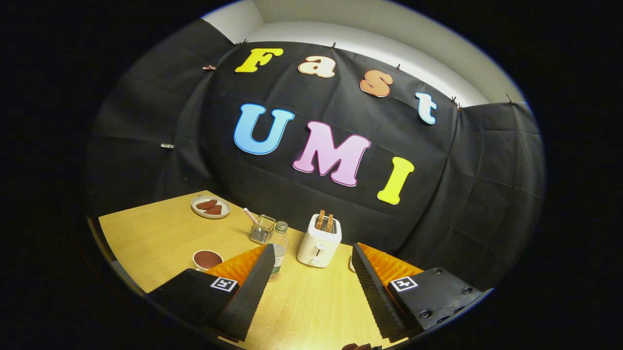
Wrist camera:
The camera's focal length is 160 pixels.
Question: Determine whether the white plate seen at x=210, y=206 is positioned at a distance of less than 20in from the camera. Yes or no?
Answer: No

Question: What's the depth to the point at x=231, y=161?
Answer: 32.5in.

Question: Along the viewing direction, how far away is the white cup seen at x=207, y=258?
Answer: The white cup seen at x=207, y=258 sits about 10.7in away.

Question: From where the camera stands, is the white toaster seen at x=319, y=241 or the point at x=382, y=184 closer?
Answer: I'd say the white toaster seen at x=319, y=241.

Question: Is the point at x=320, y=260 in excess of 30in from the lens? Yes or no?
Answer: No

